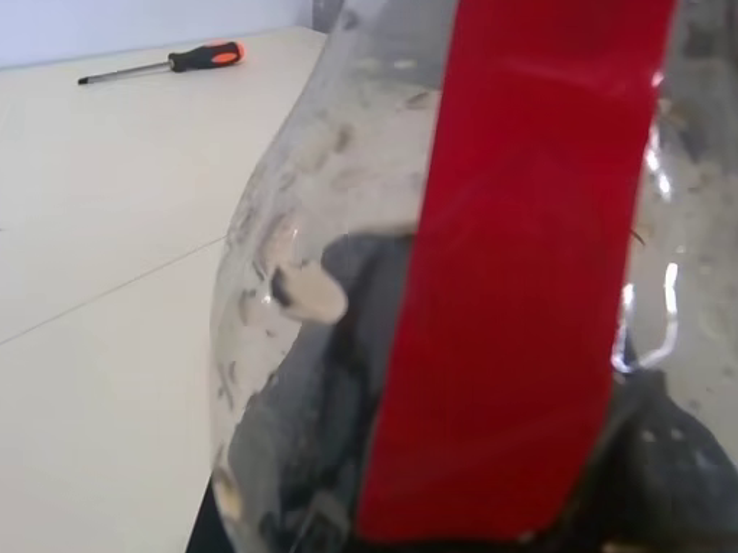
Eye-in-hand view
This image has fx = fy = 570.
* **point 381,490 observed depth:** 63 mm
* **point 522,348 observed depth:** 61 mm
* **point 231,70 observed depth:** 631 mm
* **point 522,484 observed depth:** 62 mm
